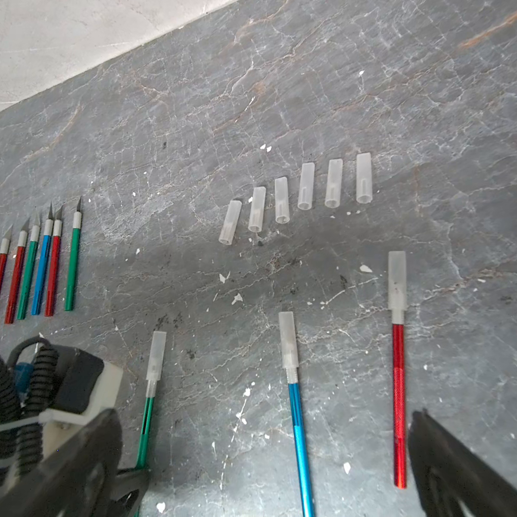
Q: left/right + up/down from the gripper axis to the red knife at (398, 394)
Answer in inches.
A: 3.4 to the right / 3.0 down
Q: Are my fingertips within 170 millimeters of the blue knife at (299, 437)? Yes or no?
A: Yes
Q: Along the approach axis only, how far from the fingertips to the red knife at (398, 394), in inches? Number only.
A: 3.0
